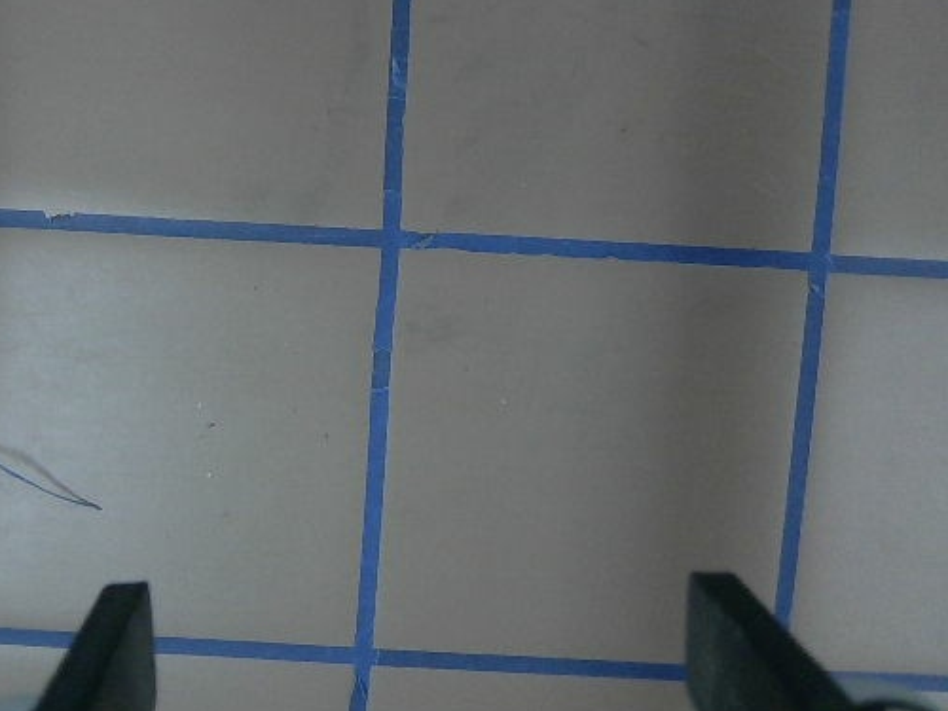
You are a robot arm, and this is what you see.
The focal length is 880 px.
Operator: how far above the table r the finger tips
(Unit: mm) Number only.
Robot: 333
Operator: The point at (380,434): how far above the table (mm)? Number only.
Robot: 0
